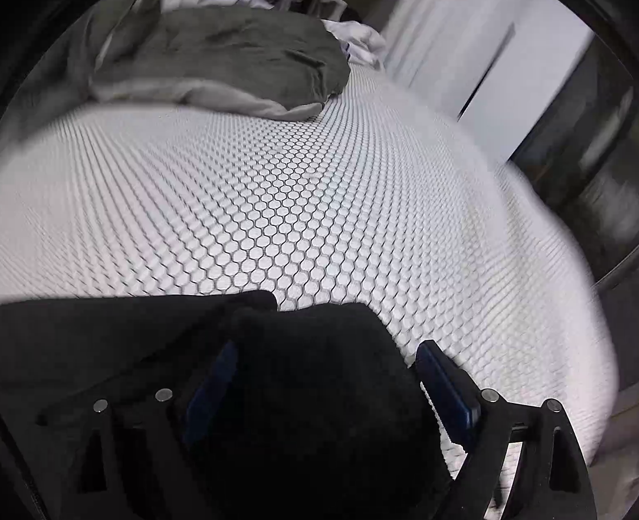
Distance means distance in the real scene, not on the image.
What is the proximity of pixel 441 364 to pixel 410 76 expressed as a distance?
1745mm

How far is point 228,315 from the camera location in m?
0.122

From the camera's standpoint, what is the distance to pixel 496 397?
6.1cm

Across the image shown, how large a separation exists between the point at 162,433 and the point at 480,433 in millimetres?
90

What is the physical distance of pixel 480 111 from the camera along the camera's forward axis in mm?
1161

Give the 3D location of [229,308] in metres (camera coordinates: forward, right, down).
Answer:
(0.124, -0.047, 0.025)

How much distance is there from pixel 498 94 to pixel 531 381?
1.703 meters

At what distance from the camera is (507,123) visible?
3.403 ft

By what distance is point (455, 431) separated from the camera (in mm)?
61

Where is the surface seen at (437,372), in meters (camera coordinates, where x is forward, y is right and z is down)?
(0.084, 0.046, 0.043)

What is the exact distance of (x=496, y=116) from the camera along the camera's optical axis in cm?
108.0

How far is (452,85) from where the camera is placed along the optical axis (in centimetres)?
119.4

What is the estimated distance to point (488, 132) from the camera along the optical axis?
1173 millimetres

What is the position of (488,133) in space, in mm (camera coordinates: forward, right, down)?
(1174, 1038, -814)

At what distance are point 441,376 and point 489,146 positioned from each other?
5.531 feet

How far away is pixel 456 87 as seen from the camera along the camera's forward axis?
1.195 meters

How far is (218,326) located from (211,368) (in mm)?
38
